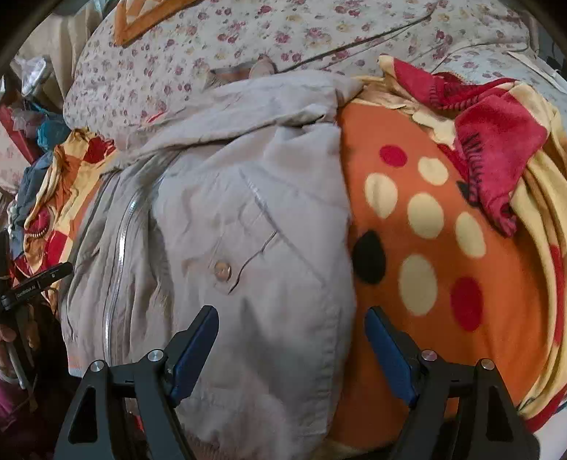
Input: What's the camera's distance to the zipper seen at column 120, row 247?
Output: 15.8 cm.
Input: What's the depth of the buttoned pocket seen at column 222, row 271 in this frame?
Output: 14.1 cm.
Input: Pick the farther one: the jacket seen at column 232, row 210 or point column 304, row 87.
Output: Point column 304, row 87.
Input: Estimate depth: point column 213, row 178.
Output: 18.0 cm.
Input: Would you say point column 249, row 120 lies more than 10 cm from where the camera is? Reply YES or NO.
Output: YES.
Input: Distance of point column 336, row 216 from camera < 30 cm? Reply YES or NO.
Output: YES.
